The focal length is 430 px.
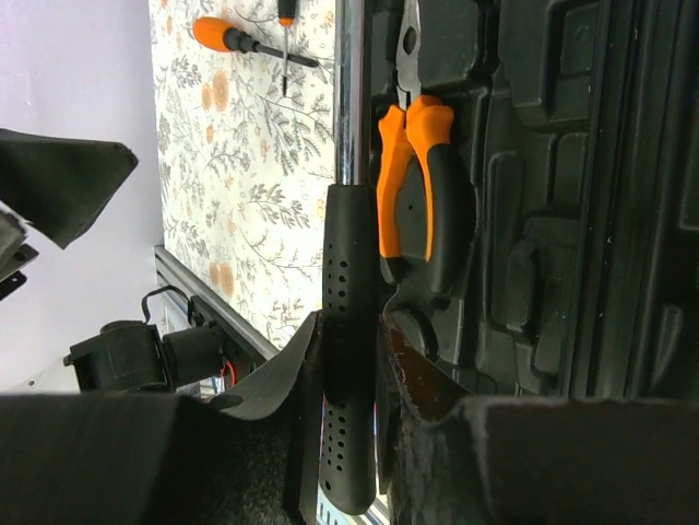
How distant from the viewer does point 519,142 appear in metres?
0.176

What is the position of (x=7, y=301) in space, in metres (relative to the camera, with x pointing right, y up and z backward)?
(-0.511, -0.050, -0.623)

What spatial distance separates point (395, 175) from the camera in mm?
223

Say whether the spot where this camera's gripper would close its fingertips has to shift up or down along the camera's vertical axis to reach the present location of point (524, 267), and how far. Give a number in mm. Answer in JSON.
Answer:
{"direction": "up", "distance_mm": 19}

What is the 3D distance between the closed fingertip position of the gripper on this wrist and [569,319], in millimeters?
79

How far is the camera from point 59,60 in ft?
1.899

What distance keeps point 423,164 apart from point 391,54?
59mm

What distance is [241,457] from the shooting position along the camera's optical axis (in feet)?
0.156

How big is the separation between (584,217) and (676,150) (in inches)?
1.19

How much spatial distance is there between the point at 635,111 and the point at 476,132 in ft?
0.233

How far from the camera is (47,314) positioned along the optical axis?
26.02 inches

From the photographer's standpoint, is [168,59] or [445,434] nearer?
[445,434]

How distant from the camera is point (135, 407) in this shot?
33mm

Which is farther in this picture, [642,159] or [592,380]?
[592,380]

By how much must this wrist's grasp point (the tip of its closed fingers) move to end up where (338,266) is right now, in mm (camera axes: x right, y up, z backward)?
(-4, 19, 28)

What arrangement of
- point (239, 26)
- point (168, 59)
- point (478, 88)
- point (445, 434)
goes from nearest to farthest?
point (445, 434) → point (478, 88) → point (239, 26) → point (168, 59)

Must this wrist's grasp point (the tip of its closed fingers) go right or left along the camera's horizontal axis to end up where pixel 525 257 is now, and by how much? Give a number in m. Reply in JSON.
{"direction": "right", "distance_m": 0.069}

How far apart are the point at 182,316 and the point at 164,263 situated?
10.6 centimetres

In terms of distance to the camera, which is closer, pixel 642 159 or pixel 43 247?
pixel 642 159

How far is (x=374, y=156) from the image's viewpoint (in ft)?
0.746

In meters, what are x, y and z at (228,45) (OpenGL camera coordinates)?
(-0.106, 0.189, -0.360)

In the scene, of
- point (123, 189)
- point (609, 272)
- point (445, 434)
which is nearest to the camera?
point (445, 434)

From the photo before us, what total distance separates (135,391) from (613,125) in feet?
1.457

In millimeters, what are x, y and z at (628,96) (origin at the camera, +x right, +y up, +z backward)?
(83, 51, -127)

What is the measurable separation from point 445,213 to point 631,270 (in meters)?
0.080

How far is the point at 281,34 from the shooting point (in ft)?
1.072

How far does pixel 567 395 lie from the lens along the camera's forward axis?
158 millimetres
